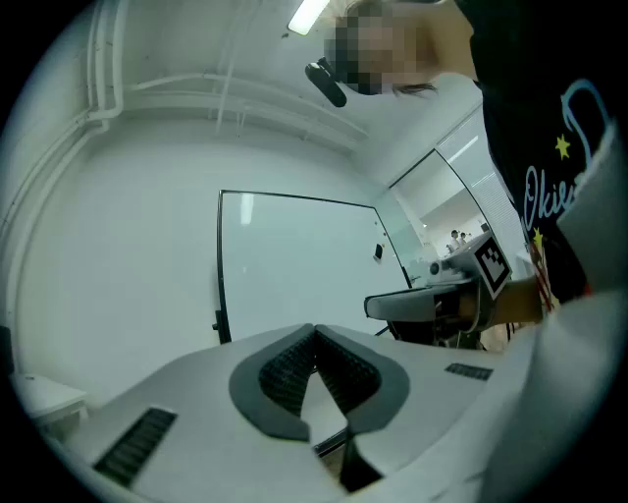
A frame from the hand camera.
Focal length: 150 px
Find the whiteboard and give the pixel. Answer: [293, 264]
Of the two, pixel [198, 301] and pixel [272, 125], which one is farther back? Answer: Out of pixel [198, 301] and pixel [272, 125], the one further from the camera is pixel [272, 125].
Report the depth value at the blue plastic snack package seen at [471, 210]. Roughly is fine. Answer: I don't see any blue plastic snack package in this image.
